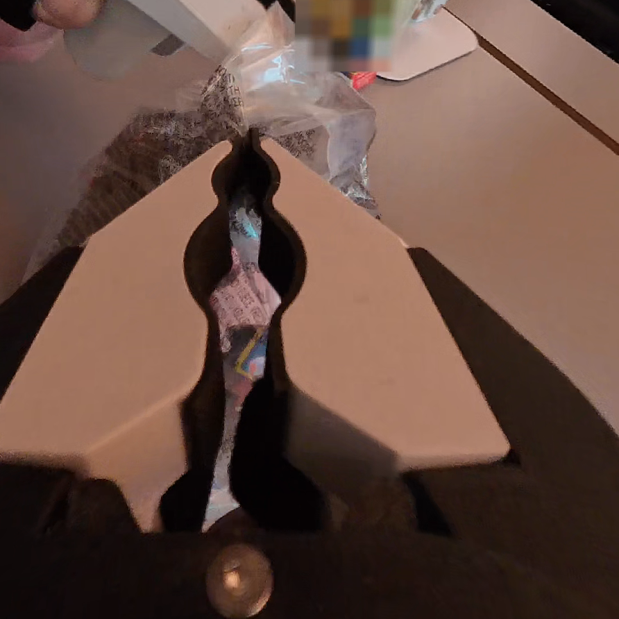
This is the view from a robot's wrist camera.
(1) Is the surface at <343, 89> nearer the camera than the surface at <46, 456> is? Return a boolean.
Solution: False
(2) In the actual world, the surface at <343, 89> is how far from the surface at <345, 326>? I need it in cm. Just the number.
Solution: 9.6
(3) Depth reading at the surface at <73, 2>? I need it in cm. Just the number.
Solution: 13.5
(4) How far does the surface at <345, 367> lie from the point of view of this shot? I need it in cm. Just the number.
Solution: 7.8
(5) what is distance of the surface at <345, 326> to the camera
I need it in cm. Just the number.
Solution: 8.3
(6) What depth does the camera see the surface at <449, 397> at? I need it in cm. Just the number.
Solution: 7.7
